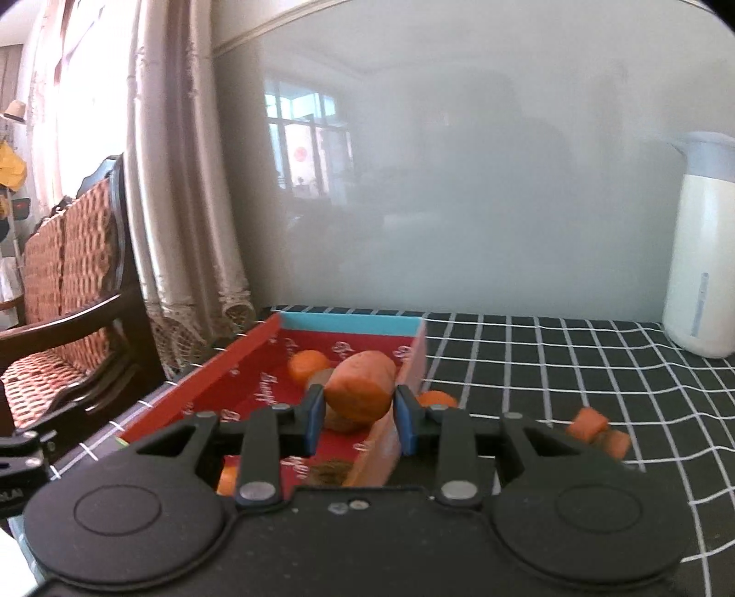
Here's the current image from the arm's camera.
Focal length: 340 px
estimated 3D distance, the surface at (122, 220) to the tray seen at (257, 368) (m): 0.552
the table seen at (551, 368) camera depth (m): 0.318
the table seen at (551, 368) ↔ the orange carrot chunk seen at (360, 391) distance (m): 0.281
